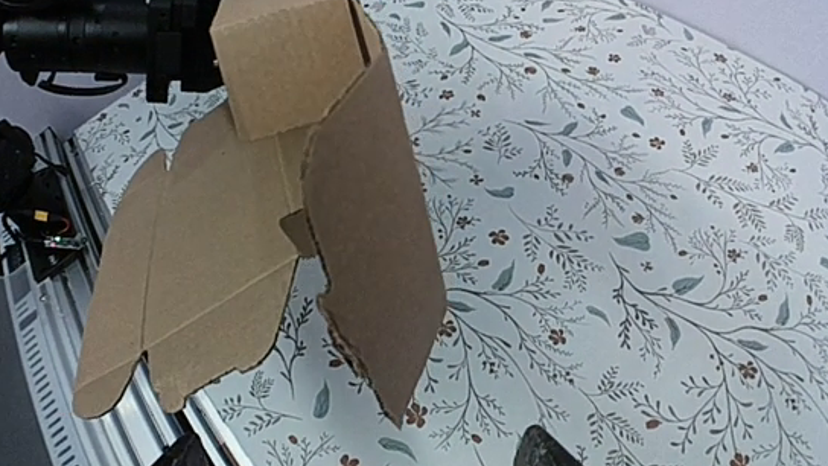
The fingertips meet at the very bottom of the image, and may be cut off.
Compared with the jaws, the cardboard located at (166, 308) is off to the left.
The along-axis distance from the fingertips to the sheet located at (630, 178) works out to 34.3 centimeters.
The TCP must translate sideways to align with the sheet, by 26.2 centimeters to the right.
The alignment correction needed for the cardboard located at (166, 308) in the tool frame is 8.9 centimeters to the left and 6.1 centimeters down.
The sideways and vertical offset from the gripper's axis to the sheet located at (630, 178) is 26.2 centimeters to the right and 8.9 centimeters down.
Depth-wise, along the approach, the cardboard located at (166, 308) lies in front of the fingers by 12.5 centimeters.
